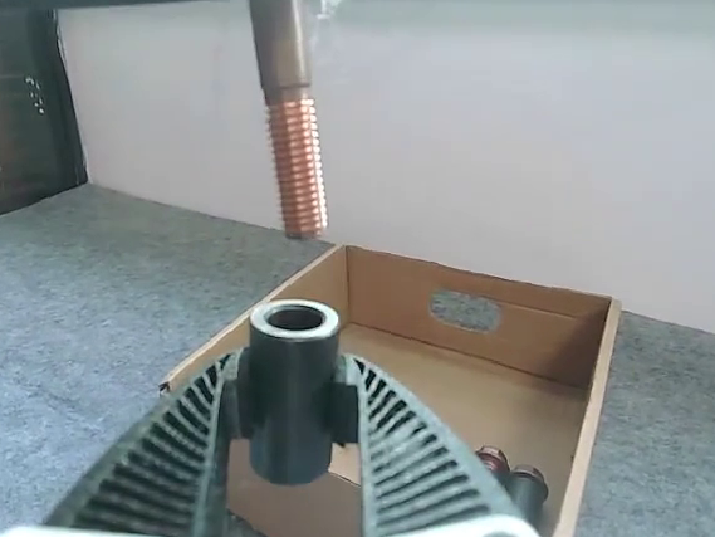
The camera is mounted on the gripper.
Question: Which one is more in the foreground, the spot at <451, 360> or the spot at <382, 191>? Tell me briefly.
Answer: That would be the spot at <451, 360>.

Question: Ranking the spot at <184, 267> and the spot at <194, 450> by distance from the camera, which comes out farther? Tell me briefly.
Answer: That would be the spot at <184, 267>.

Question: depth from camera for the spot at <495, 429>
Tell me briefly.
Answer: About 32.5 cm from the camera.

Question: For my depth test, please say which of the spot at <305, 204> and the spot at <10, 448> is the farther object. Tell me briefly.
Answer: The spot at <10, 448> is more distant.

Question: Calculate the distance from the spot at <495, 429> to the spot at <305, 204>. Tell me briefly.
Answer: roughly 25.8 cm

